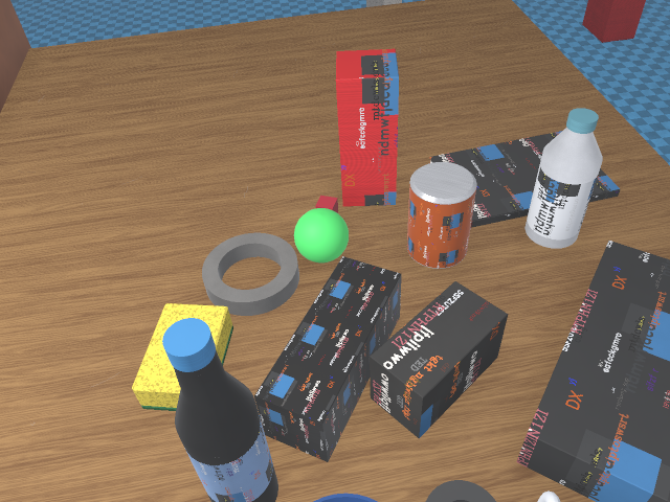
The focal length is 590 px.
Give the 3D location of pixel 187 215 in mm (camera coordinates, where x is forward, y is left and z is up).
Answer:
(808, 201, 48)

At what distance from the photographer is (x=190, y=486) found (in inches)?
21.23

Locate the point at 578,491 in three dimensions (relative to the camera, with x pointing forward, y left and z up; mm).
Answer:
(514, -212, -209)

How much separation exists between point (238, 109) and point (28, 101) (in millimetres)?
387

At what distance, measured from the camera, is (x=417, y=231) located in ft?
2.25

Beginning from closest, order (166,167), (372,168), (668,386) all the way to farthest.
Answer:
(668,386), (372,168), (166,167)

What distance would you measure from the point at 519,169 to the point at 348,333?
0.41 metres

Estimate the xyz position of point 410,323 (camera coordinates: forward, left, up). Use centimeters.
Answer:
(56.5, -7.3, -7.0)

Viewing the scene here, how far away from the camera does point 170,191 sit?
0.85 m

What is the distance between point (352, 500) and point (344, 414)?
0.266 ft

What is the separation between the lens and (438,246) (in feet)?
2.24

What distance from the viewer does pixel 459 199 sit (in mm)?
638

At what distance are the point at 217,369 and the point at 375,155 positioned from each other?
1.397 ft

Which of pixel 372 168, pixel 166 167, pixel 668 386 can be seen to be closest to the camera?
pixel 668 386

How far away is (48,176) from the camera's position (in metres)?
0.89

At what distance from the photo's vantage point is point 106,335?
669 mm

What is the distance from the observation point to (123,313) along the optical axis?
2.266 ft

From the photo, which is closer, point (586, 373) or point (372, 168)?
point (586, 373)

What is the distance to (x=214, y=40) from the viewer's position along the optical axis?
1.19 meters

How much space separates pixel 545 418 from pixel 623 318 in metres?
0.15

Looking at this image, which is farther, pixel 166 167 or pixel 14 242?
pixel 166 167

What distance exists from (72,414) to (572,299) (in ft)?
1.81

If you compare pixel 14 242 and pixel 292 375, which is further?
pixel 14 242
